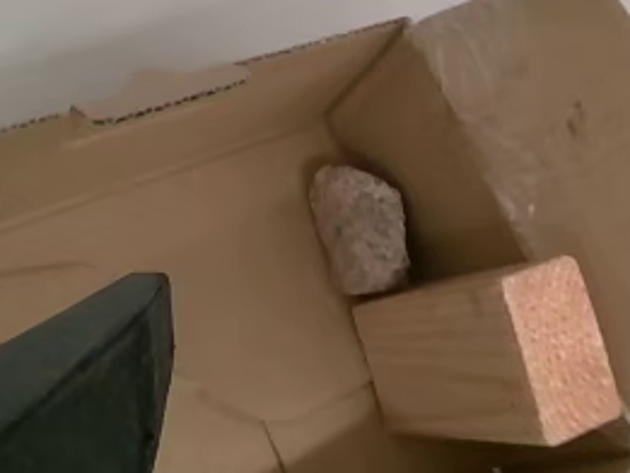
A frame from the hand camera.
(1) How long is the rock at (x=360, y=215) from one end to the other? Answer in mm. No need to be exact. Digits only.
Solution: 61
